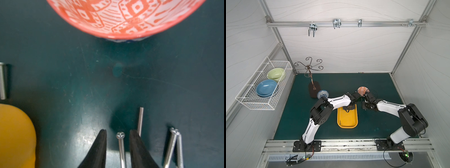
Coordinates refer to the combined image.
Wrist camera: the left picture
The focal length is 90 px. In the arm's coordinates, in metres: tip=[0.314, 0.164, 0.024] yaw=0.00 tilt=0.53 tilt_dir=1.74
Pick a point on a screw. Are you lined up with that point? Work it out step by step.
Screw: at (122, 148)
Going straight down, the gripper lands at: (117, 130)
Gap right in the image ≈ 0.006 m
Gap up in the image ≈ -0.016 m
Image right, in the arm's axes = (cos(yaw), sin(yaw)) = (cos(0.00), sin(0.00)) = (1.000, 0.000)
Image up, in the arm's axes = (-sin(yaw), cos(yaw)) = (0.000, 1.000)
Move = gap right × image right + gap up × image up = 0.006 × (1.000, 0.000) + (-0.016) × (0.000, 1.000) = (0.006, -0.016) m
Target = tip + move = (0.314, 0.164) + (0.006, -0.016) = (0.320, 0.148) m
Length of the move = √(0.006² + (-0.016)²) = 0.017 m
Lined up (within 0.02 m)? 0.017 < 0.02, so yes
